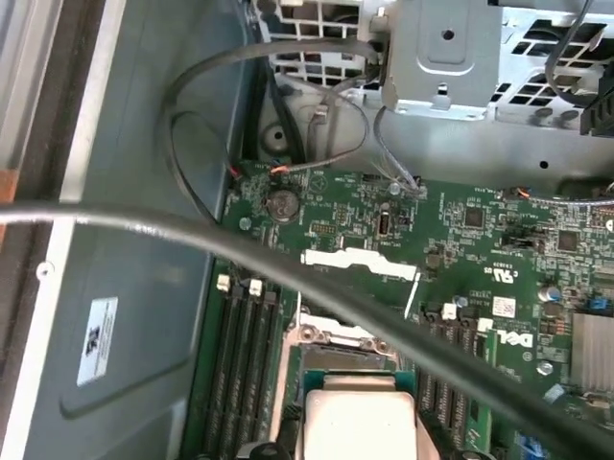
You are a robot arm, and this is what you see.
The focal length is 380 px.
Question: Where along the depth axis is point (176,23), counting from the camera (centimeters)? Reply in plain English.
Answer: Point (176,23) has a depth from the camera of 16.6 centimeters.

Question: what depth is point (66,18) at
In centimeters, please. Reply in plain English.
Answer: Point (66,18) lies at roughly 11.1 centimeters from the camera.

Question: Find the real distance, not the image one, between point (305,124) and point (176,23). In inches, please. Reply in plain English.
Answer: Point (305,124) and point (176,23) sit about 5.0 inches from each other.

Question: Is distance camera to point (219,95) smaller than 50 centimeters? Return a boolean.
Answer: true

